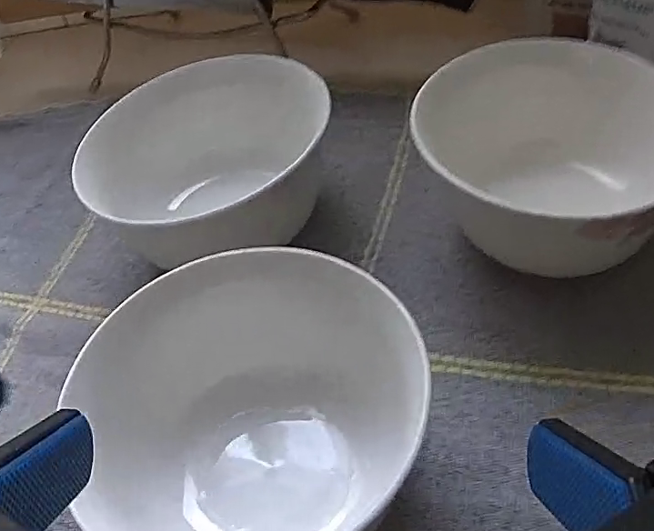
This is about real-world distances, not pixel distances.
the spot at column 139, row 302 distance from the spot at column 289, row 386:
5.7cm
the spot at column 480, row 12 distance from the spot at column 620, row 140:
16.9cm
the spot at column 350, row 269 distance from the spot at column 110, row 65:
31.9cm
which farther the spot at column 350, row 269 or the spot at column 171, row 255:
The spot at column 171, row 255
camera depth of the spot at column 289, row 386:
22.3cm
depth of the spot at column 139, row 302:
20.9cm
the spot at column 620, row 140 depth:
26.4cm
